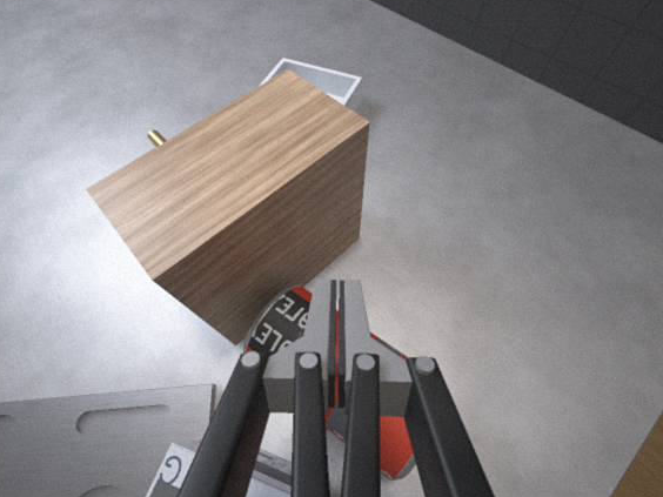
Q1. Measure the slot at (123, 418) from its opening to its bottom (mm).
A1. ~4 mm

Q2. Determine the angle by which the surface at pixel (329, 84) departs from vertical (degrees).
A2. ~0 deg

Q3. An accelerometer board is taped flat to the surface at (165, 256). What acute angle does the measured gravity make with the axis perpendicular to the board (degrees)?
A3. ~0 deg

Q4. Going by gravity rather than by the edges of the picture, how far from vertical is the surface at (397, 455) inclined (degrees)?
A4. ~51 deg

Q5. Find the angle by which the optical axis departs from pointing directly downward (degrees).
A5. ~29 deg

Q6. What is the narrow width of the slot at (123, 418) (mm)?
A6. ~14 mm

